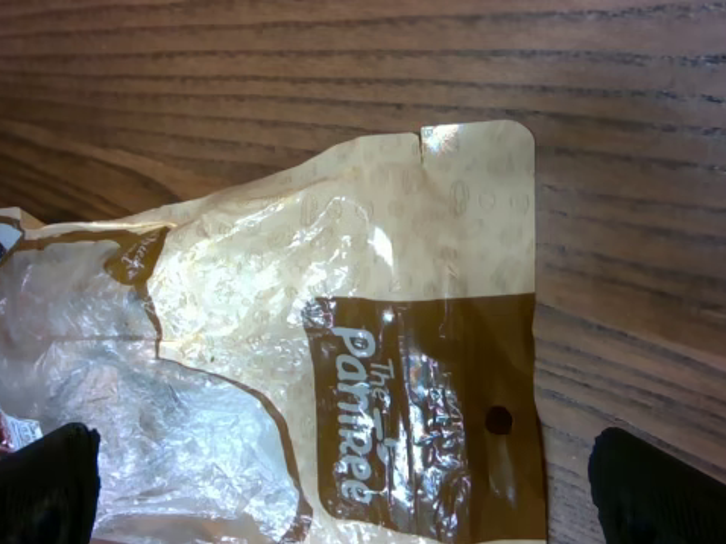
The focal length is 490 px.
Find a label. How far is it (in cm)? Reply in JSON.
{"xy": [429, 441], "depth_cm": 13.5}
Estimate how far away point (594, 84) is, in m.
0.114
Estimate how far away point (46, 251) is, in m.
0.166
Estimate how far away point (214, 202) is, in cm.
14.6
